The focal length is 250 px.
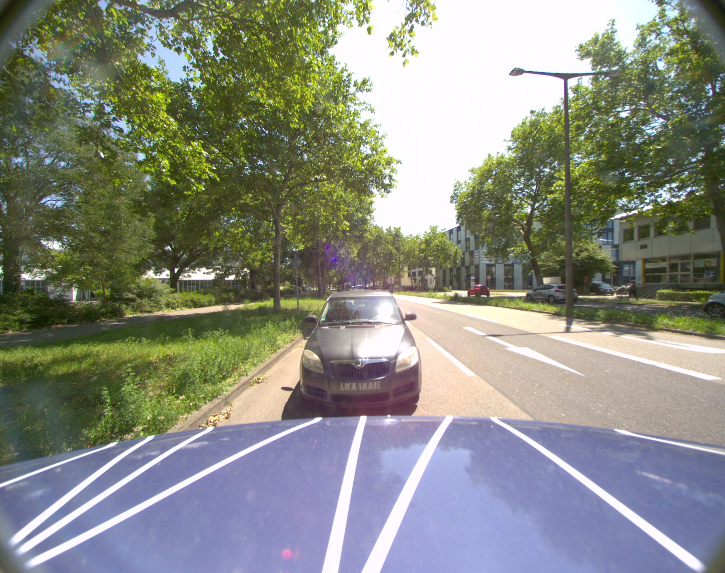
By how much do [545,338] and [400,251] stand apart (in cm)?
4944

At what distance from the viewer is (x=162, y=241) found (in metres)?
26.2

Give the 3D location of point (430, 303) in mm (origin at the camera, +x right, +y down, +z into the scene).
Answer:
(6074, 1240, 23105)

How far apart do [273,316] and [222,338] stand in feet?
18.3

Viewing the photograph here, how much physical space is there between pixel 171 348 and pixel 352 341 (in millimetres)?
5573

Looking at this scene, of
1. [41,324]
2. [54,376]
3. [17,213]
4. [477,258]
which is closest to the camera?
[54,376]

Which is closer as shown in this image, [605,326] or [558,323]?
[605,326]

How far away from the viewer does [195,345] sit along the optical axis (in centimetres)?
653

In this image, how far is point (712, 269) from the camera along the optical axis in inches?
846

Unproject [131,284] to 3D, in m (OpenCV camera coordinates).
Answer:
(-13.50, -0.26, 14.79)

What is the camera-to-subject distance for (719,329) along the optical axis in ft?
22.3

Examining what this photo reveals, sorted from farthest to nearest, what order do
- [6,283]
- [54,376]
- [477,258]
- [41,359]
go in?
[477,258], [6,283], [41,359], [54,376]

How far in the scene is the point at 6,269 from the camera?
11.6 m

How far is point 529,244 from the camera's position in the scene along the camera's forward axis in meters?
26.3

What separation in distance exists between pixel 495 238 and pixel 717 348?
82.4 feet

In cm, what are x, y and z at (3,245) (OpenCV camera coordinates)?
(-1406, -172, 993)

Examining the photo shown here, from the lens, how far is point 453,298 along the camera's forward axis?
24.9 metres

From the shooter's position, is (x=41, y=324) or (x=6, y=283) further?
(x=6, y=283)

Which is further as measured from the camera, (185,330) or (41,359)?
(185,330)

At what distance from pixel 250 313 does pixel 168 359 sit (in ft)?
31.1

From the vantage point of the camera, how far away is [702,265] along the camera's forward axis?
870 inches

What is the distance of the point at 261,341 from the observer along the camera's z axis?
649 centimetres

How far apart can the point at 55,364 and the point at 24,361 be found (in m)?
0.89
